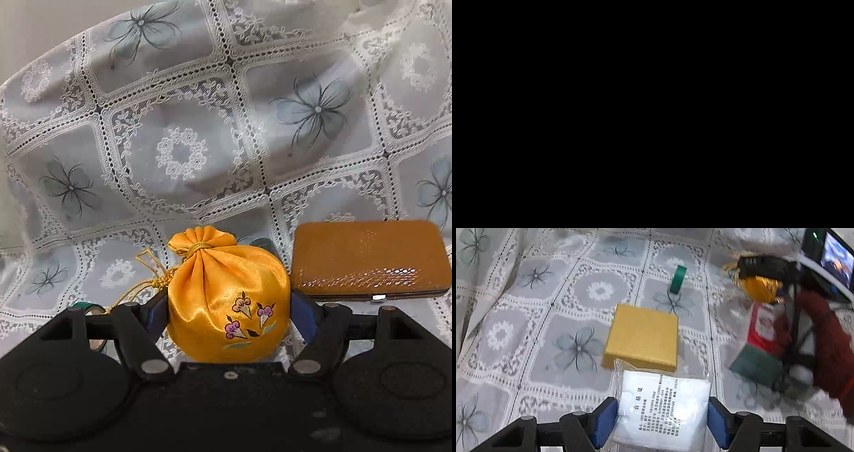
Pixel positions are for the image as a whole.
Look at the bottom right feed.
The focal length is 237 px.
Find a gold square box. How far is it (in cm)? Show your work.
Pixel: (644, 337)
Edges: (608, 336), (678, 339)
Span in the image = sqrt((678 - 608)^2 + (339 - 336)^2) = 70 px
Actual span: about 8.7 cm
Depth = focal length * actual span / span in the image = 237 * 8.7 / 70 = 29.5 cm
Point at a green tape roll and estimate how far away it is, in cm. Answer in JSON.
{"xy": [678, 279], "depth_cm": 39.0}
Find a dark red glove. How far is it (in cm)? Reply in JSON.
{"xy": [833, 337], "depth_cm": 20.1}
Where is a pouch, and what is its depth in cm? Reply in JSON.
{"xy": [759, 287], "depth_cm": 36.1}
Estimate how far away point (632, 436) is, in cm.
13.5
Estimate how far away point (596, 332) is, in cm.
31.7
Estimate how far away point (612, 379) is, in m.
0.276
